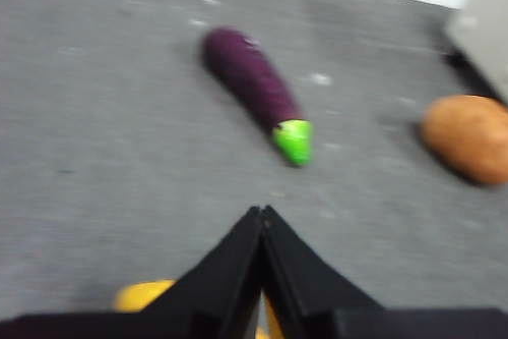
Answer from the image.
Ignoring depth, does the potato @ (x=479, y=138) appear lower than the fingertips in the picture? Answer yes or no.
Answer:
no
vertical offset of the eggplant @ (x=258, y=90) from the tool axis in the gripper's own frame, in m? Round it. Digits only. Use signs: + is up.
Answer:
-0.03
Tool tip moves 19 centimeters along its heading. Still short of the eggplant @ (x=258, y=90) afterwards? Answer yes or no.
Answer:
yes
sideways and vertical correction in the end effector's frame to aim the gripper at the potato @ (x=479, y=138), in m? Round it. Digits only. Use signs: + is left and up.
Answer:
[-0.17, -0.06]
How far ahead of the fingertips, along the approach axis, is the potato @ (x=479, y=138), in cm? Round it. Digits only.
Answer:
23
